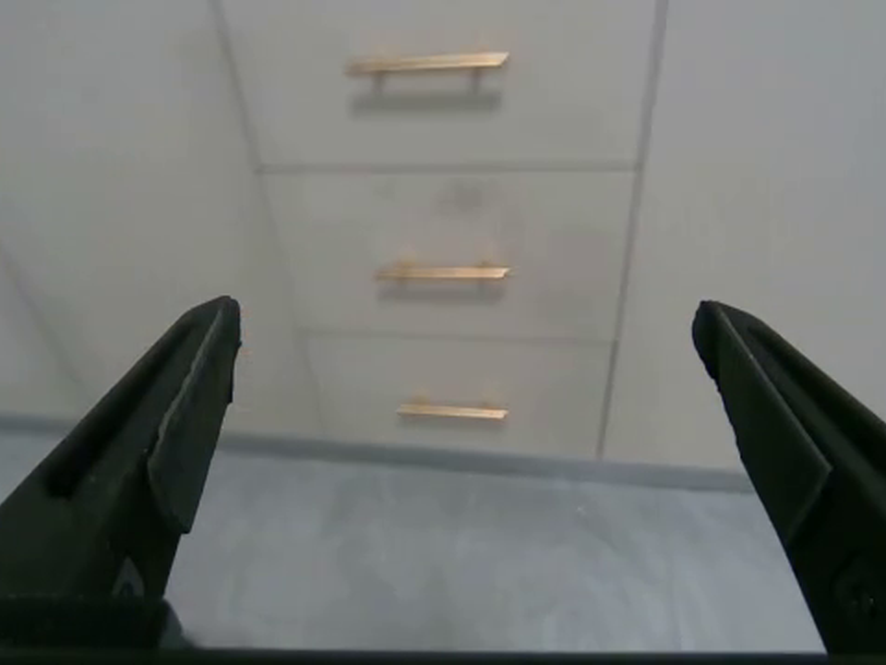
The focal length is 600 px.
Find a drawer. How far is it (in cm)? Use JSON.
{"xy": [547, 109], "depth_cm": 61.8}
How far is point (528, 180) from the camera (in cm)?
67.0
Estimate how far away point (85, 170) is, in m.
0.74
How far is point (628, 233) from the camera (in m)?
0.70
